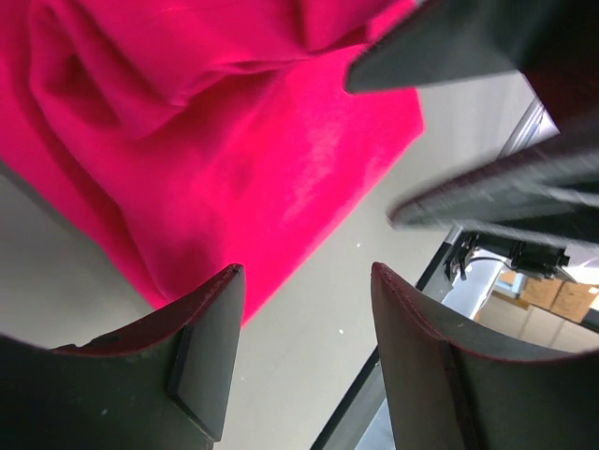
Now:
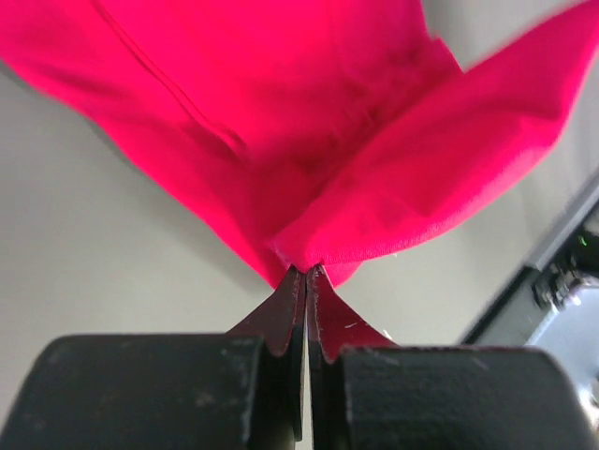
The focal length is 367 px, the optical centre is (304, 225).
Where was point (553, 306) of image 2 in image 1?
[455, 274]
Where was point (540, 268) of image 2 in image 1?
[453, 242]
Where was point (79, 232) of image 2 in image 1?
out of view
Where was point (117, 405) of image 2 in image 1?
on the gripper
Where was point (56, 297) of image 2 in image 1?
out of view
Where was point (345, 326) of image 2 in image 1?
on the gripper
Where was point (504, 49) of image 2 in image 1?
out of view
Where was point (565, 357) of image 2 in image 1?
hidden
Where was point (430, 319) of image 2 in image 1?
hidden
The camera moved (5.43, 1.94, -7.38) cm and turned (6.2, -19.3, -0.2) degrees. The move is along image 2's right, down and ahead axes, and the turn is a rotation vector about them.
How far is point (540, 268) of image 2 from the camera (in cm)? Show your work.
In image 1: (453, 242)
Lens distortion: small
With the camera's turn undone = (453, 242) rotated by (-6.2, 19.3, 0.2) degrees = (631, 292)
Shift in x = 631 − 540 = 91 px
Pixels from centre = 631 − 304 = 327 px
Depth = (focal length × move right − pixels from centre × move ahead) ÷ shift = (367 × 5.43 − 327 × (-7.38)) ÷ 91 = (1992.81 − (-2413.26)) ÷ 91 = 4406.07 ÷ 91 = 48.4 cm
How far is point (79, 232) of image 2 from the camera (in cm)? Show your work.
In image 1: out of view, so can't triangulate
Depth ≈ 19.0 cm
